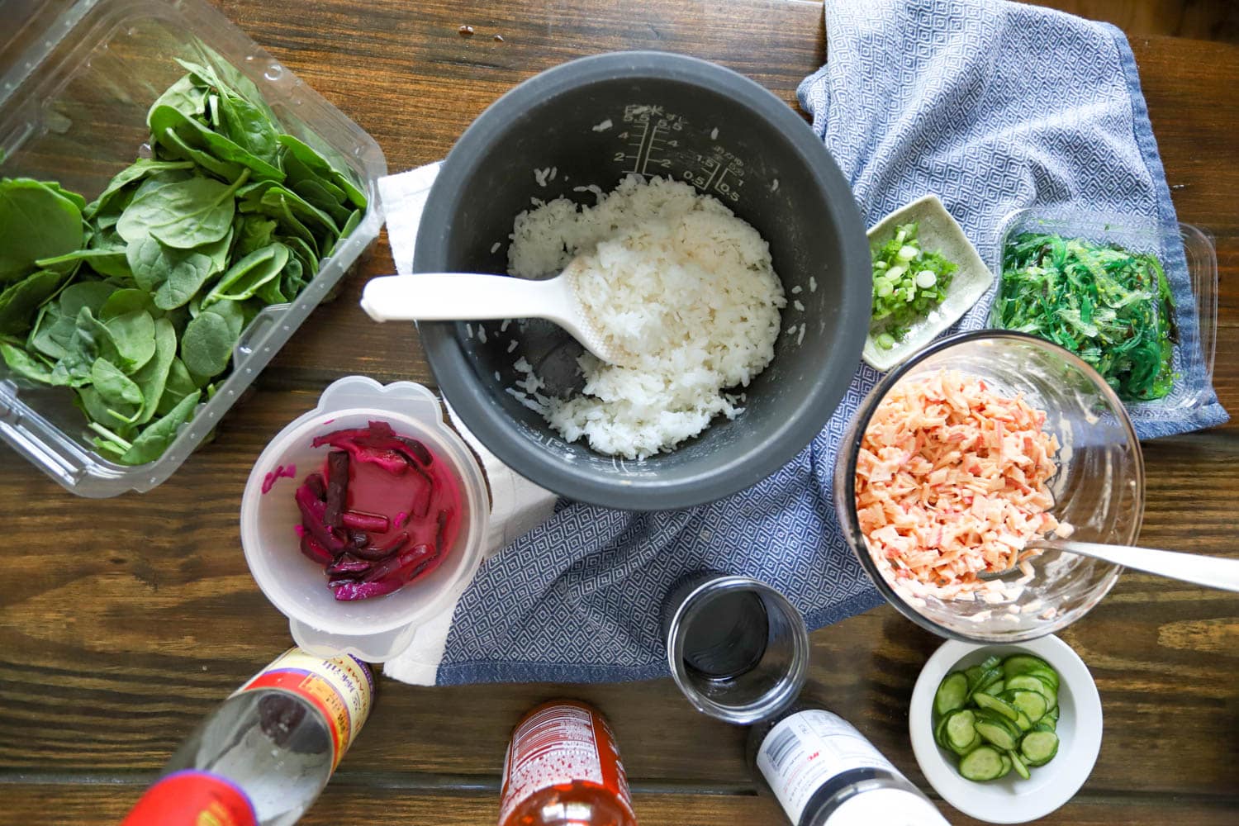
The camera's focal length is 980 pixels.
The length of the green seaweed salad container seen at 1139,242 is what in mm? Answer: 151mm.
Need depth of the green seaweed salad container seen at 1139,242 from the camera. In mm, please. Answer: 612mm.
